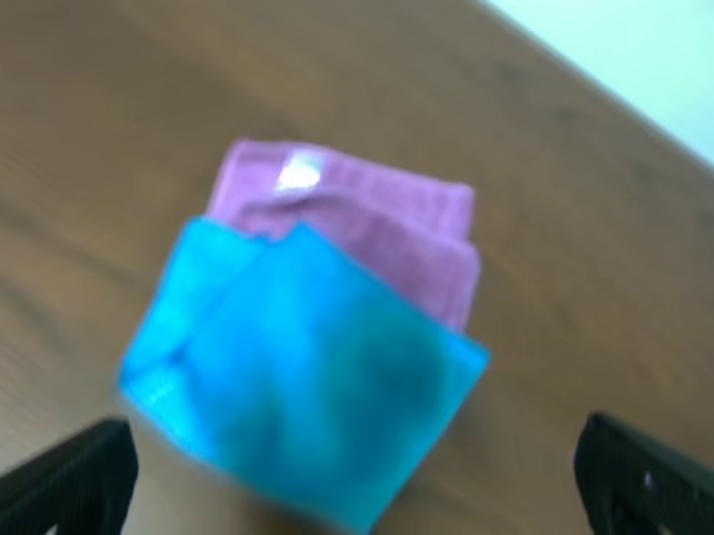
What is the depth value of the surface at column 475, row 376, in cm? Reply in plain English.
The surface at column 475, row 376 lies at roughly 24.9 cm from the camera.
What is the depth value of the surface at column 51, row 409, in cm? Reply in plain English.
The surface at column 51, row 409 lies at roughly 26.3 cm from the camera.
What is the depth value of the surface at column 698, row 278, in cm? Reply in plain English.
The surface at column 698, row 278 lies at roughly 50.2 cm from the camera.
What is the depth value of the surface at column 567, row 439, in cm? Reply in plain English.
The surface at column 567, row 439 lies at roughly 36.8 cm from the camera.
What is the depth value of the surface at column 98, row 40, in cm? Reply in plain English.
The surface at column 98, row 40 lies at roughly 37.7 cm from the camera.
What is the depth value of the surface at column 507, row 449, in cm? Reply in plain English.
The surface at column 507, row 449 lies at roughly 34.8 cm from the camera.
